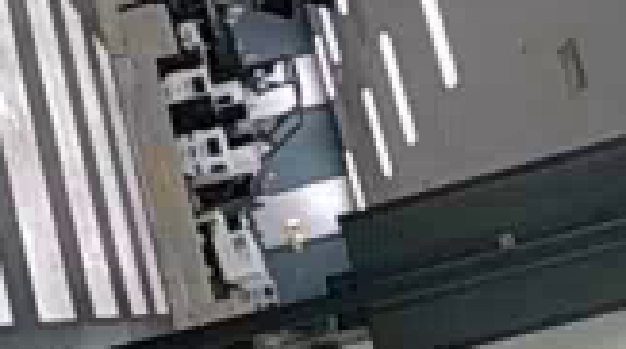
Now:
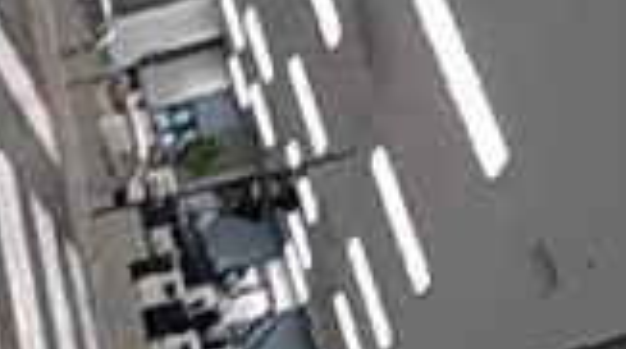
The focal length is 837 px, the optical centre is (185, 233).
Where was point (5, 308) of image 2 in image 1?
[41, 107]
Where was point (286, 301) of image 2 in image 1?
[313, 97]
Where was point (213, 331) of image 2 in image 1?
[239, 126]
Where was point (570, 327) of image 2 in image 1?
[593, 124]
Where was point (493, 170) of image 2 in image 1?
out of view
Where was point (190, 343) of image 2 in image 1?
[217, 138]
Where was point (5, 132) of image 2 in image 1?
out of view
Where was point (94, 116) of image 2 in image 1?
out of view
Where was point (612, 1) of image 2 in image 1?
out of view
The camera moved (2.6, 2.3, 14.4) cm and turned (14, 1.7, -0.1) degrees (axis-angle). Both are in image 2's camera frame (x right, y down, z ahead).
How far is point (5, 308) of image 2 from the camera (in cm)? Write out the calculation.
Same point in image 1: (41, 107)
Lens distortion: small
Without the rotation = (41, 107) rotated by (-14, -1.7, 0.1) degrees = (16, 312)
Parallax in x = 16 - 5 = 11 px
Pixels from centre = 16 - 185 = -169 px
Depth = (focal length * move right - pixels from centre * move ahead) / parallax = (837 * 2.6 - (-169) * 14.4) / 11 = (2176.2 - (-2433.6)) / 11 = 4609.8 / 11 = 419.1 cm
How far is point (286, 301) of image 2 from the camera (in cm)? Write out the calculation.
Same point in image 1: (313, 97)
Lens distortion: small
Without the rotation = (313, 97) rotated by (-14, -1.7, 0.1) degrees = (287, 303)
Parallax in y = 303 - 301 = 2 px, too small to triangulate
Depth by eye ~ 926.4 cm
